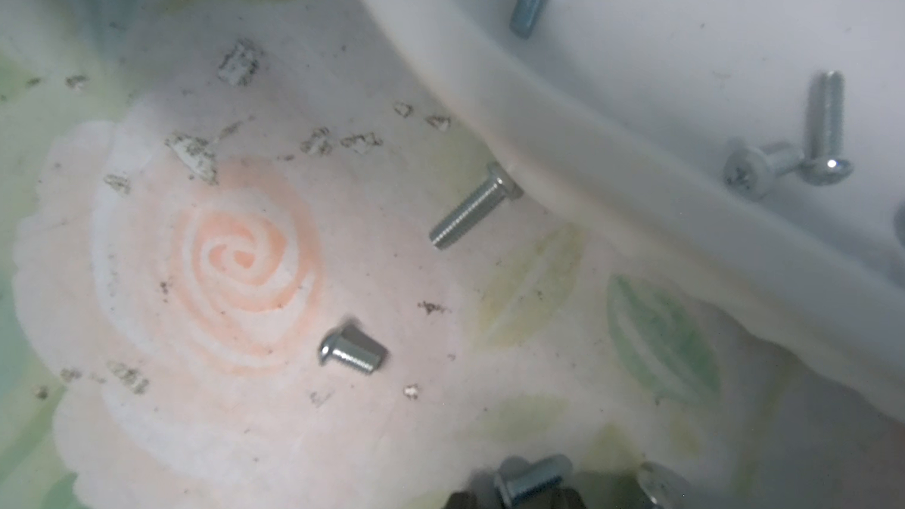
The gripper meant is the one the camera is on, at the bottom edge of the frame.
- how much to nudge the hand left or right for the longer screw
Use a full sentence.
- The lateral offset of the longer screw from the gripper fingertips is 0.7 centimeters left.
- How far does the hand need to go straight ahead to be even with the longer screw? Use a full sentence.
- Moving straight along its axis, the tool tip reaches the level of the longer screw after 3.4 centimeters.
